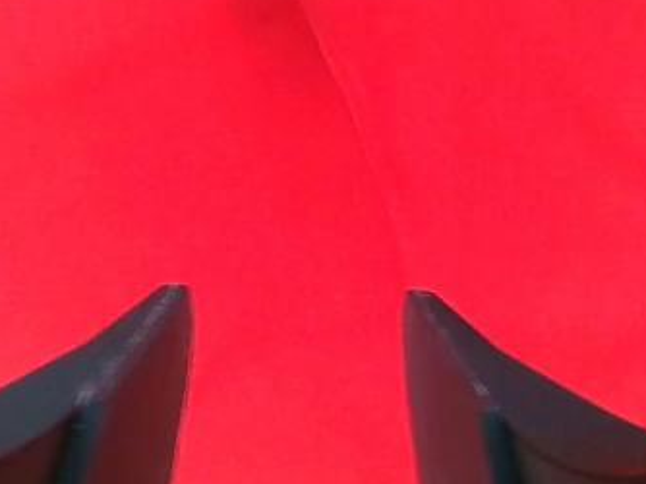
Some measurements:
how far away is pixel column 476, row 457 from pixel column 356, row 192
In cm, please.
19 cm
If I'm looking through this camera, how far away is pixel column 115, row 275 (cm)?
30 cm
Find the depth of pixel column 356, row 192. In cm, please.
27 cm
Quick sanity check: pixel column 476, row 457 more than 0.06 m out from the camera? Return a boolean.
true
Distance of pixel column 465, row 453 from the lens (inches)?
4 in
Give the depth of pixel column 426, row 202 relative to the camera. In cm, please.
27 cm
